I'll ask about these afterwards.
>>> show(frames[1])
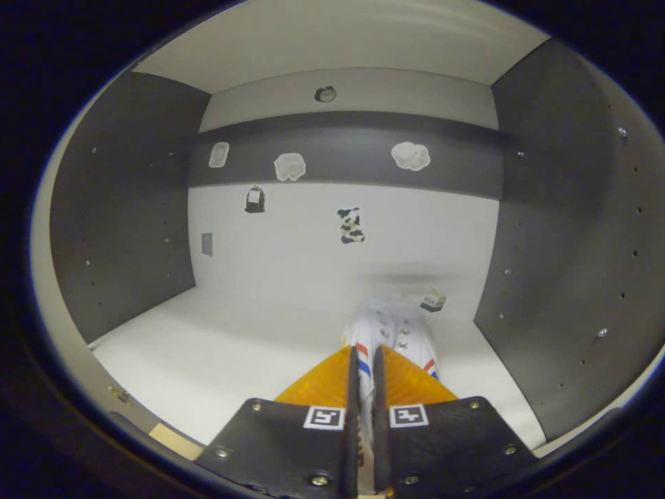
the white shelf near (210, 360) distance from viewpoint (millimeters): 188
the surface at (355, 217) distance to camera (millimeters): 280
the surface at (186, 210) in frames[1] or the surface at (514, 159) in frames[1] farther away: surface at (186, 210) in frames[1]
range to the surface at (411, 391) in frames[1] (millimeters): 79
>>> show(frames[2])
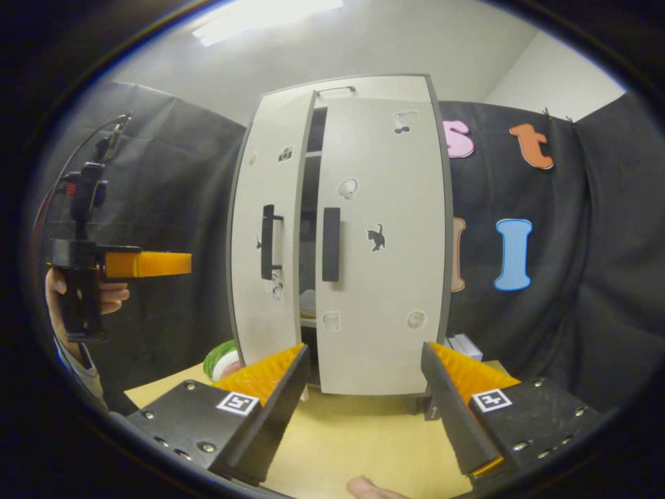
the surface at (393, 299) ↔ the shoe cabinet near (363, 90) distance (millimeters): 616
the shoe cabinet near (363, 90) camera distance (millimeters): 459
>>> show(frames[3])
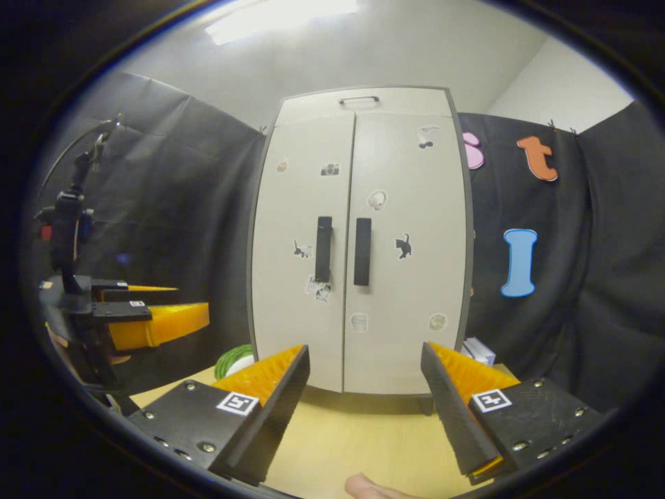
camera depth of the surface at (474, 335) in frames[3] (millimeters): 709
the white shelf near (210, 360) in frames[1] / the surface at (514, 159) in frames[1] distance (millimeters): 430
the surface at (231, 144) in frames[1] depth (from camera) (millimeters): 287
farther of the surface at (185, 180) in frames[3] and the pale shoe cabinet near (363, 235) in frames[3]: surface at (185, 180) in frames[3]
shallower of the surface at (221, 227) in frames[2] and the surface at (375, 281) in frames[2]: surface at (375, 281) in frames[2]
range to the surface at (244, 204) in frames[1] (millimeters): 306
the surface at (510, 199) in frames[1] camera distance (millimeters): 191
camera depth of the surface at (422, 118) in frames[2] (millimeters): 394
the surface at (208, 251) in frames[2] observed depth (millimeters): 1078
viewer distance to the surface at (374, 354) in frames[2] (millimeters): 406
